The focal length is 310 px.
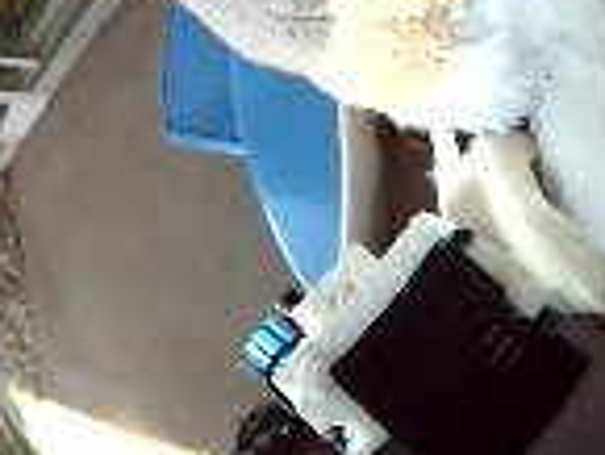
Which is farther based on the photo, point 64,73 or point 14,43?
point 64,73

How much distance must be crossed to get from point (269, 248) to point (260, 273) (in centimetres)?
13.6

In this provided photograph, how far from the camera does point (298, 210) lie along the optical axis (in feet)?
1.35

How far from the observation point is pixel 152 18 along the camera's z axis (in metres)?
1.32

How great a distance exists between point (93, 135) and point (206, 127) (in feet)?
4.84

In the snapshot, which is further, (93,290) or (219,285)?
(93,290)

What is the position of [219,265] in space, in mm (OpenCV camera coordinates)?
(-401, 194, 1543)

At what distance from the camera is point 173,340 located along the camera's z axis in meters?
1.86

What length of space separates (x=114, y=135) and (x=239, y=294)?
3.994ft

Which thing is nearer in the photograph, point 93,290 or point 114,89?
point 114,89

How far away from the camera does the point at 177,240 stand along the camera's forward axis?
1627 mm

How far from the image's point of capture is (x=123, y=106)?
1568 millimetres

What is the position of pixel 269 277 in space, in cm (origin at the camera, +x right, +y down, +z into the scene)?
(-14.3, 22.8, 144.4)

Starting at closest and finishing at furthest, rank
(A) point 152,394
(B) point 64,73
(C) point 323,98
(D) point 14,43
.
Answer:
(C) point 323,98, (D) point 14,43, (B) point 64,73, (A) point 152,394

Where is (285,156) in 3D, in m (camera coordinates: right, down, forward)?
(-0.019, -0.090, 0.401)

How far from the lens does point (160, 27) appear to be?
131.4 cm

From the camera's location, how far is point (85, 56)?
162.1 centimetres

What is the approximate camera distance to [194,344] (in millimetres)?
1783

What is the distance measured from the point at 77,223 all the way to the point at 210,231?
4.616 ft

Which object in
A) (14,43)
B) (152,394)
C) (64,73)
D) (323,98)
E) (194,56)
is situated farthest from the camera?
(152,394)

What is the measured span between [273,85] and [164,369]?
2.17 meters

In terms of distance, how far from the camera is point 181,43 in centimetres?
78.0

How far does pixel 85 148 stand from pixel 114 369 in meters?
1.89
